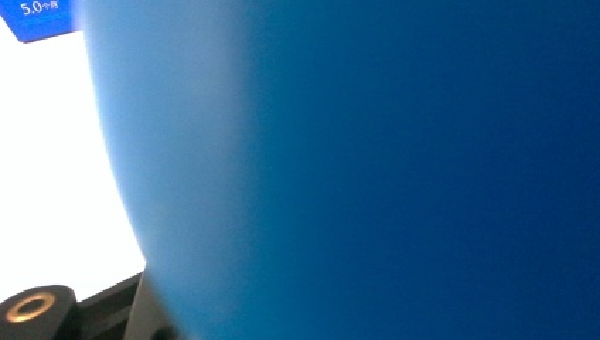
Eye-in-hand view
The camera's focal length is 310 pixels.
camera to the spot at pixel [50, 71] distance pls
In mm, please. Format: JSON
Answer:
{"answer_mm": 291}
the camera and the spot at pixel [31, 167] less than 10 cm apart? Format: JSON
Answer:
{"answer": false}
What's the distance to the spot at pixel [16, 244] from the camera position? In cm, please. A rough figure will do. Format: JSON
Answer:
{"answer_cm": 17}
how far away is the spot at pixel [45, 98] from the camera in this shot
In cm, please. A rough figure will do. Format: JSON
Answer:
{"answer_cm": 26}
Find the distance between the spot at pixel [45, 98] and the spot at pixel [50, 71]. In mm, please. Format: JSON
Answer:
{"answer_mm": 46}
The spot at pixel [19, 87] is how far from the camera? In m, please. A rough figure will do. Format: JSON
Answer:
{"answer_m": 0.27}
